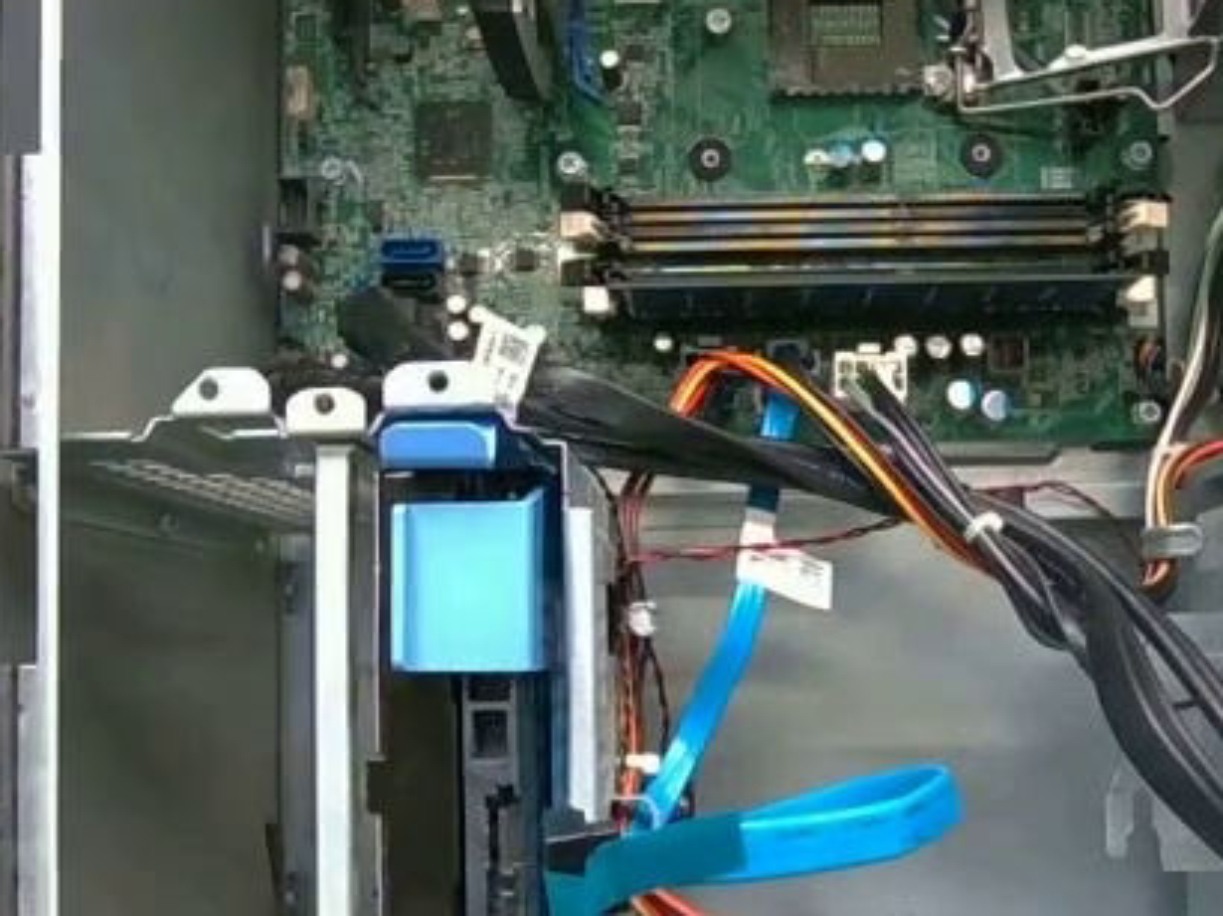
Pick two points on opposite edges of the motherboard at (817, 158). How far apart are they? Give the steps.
Real size ~ 24.3 cm
Endpoints: (284, 158), (1161, 158)
Size in pixels = 1161 - 284 = 877 px
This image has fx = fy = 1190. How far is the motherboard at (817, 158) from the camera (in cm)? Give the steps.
Distance = focal length * real size / size in pixels = 1190 * 24.3 / 877 = 33.0 cm
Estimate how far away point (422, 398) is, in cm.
18.2
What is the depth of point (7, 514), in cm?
17.1
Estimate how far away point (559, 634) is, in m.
0.194
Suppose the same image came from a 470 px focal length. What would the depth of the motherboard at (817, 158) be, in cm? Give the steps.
Distance = focal length * real size / size in pixels = 470 * 24.3 / 877 = 13.0 cm
